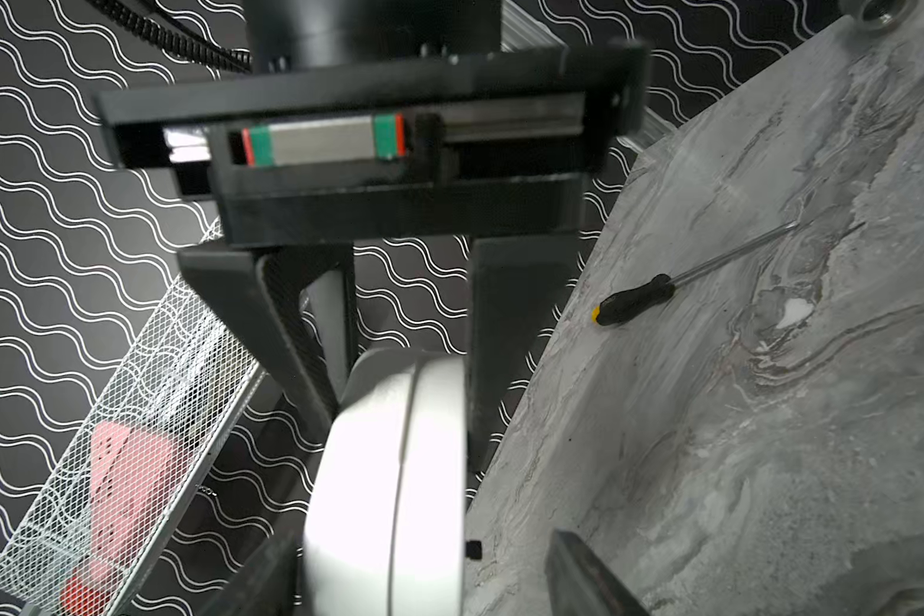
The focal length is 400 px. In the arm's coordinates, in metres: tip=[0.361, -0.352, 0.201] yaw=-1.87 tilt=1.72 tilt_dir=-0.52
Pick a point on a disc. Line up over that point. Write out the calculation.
Disc: pixel (389, 516)
Spot straight below the gripper: (425, 556)
Gap right in the picture ≈ 0.003 m
Gap up in the picture ≈ -0.001 m
Picture right, in the arm's axes = (cos(yaw), sin(yaw)) = (cos(-1.87), sin(-1.87)) = (-0.295, -0.956)
Picture up, in the arm's axes = (-sin(yaw), cos(yaw)) = (0.956, -0.295)
Move = gap right × picture right + gap up × picture up = 0.003 × (-0.295, -0.956) + (-0.001) × (0.956, -0.295) = (-0.002, -0.003) m
Target = tip + move = (0.361, -0.352) + (-0.002, -0.003) = (0.359, -0.355) m
Length of the move = √((-0.002)² + (-0.003)²) = 0.004 m
Lined up before moving (within 0.02 m)? 0.004 < 0.02, so yes
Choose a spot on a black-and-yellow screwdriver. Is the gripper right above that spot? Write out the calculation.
Black-and-yellow screwdriver: pixel (634, 297)
Spot straight below the gripper: (425, 556)
Gap right in the picture ≈ 0.132 m
Gap up in the picture ≈ 0.304 m
Picture right, in the arm's axes = (cos(yaw), sin(yaw)) = (cos(-1.87), sin(-1.87)) = (-0.295, -0.956)
Picture up, in the arm's axes = (-sin(yaw), cos(yaw)) = (0.956, -0.295)
Move = gap right × picture right + gap up × picture up = 0.132 × (-0.295, -0.956) + 0.304 × (0.956, -0.295) = (0.252, -0.216) m
Target = tip + move = (0.361, -0.352) + (0.252, -0.216) = (0.613, -0.568) m
Length of the move = √(0.252² + (-0.216)²) = 0.332 m
Lined up (within 0.02 m)? 0.332 ≥ 0.02, so no
